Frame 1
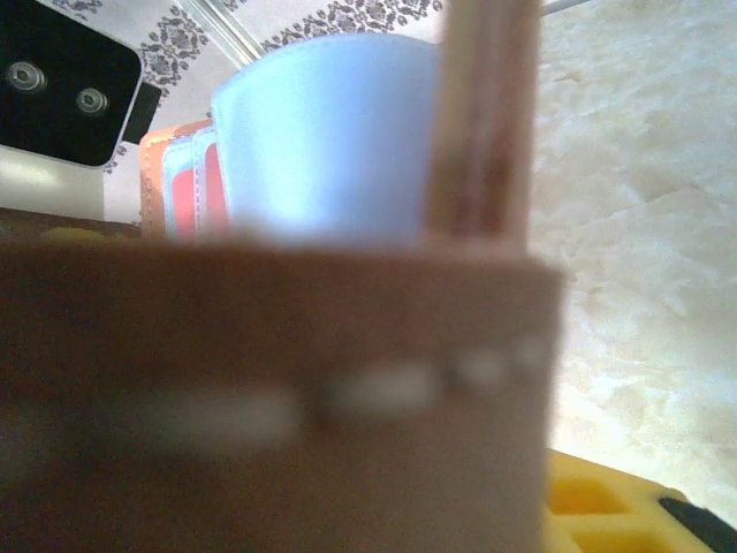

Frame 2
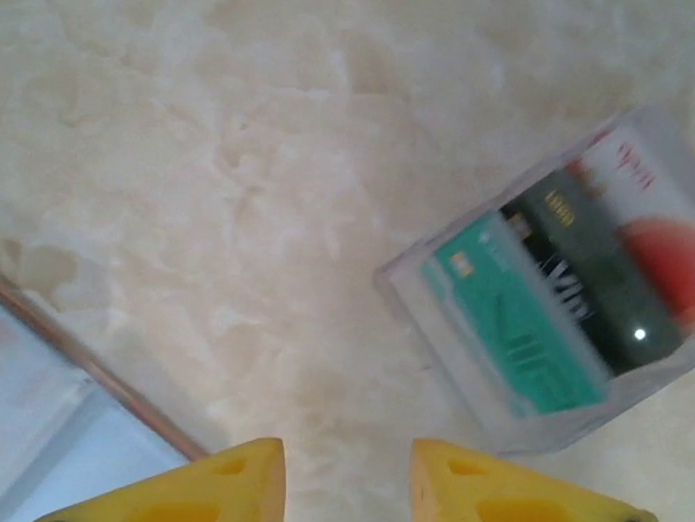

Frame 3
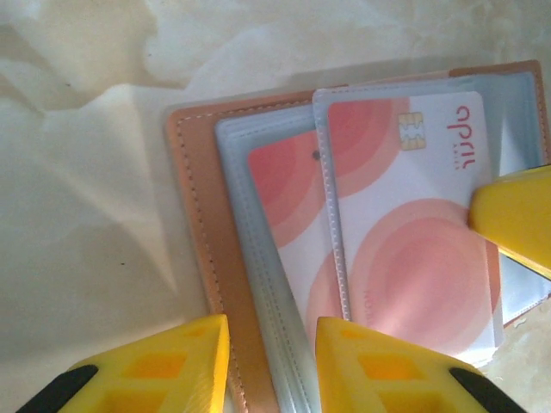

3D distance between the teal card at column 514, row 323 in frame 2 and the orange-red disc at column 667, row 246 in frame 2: 6.7 cm
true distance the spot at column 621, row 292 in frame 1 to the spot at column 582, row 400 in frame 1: 7.6 cm
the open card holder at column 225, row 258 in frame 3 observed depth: 9.5 cm
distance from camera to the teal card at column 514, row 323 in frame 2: 23.3 cm
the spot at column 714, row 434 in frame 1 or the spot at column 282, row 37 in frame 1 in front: the spot at column 714, row 434 in frame 1
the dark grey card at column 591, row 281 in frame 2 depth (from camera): 22.6 cm
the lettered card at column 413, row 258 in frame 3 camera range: 10.6 cm
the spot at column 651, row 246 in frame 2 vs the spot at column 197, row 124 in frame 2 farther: the spot at column 197, row 124 in frame 2
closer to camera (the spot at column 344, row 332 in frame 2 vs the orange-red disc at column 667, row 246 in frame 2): the orange-red disc at column 667, row 246 in frame 2
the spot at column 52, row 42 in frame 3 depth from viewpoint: 7.9 cm
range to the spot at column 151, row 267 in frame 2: 27.0 cm
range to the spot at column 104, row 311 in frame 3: 8.6 cm
